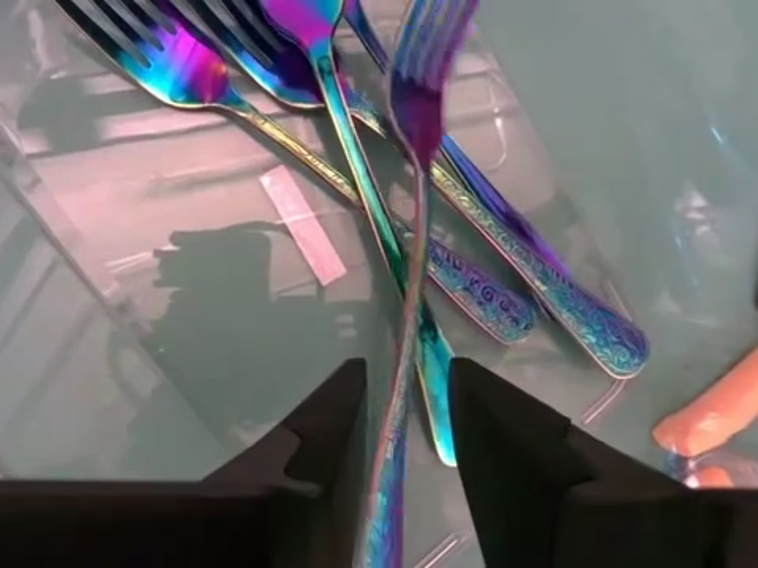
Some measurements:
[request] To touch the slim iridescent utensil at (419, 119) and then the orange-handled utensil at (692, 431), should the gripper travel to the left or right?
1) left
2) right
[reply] 2
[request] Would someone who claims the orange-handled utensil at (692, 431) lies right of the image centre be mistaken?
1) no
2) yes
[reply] 1
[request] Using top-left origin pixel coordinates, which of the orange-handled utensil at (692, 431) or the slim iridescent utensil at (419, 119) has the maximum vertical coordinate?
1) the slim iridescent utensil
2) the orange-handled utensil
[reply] 2
